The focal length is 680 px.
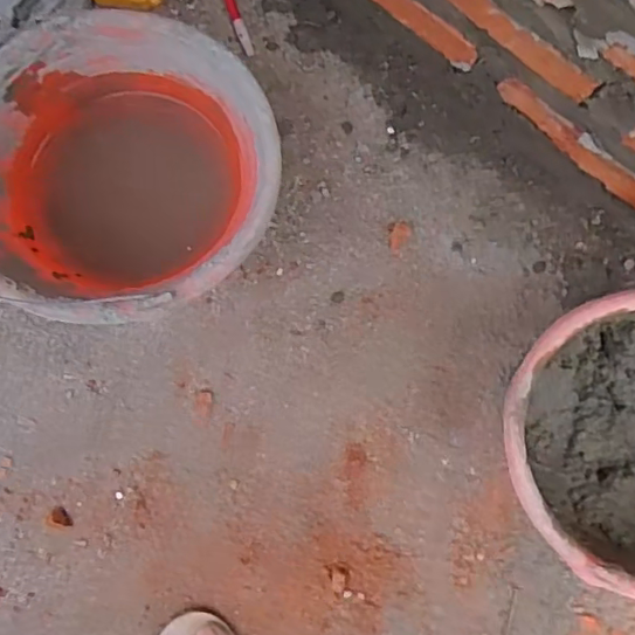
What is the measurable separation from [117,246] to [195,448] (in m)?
0.213

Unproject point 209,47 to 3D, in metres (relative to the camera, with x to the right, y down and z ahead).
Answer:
(-0.083, -0.209, 0.518)

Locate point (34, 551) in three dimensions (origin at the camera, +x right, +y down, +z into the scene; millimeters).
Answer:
(-280, 231, 674)

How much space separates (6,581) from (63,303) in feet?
1.136

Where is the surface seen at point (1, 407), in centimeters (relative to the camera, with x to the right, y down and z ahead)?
(-31.8, 9.1, 68.0)

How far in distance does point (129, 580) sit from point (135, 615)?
0.116 ft

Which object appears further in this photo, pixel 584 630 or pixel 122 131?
pixel 584 630

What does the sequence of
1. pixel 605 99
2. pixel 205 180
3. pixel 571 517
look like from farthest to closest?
pixel 205 180
pixel 571 517
pixel 605 99

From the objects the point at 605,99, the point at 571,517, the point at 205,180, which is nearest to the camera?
the point at 605,99

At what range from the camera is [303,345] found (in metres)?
0.681

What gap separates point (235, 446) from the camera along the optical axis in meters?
0.674

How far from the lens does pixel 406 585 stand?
2.280 feet

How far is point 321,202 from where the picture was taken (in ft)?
2.211

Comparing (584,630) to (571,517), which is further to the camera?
(584,630)

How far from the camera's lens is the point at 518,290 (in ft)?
2.254

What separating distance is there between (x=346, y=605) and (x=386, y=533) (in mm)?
81

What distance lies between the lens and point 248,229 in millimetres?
518

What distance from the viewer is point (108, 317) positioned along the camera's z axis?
501 millimetres

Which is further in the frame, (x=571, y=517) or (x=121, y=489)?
(x=121, y=489)

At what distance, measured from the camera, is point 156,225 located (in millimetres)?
656

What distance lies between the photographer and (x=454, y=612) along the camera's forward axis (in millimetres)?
695

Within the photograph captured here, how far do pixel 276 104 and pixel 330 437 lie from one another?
1.096ft

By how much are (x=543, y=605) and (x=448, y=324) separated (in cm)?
29.4
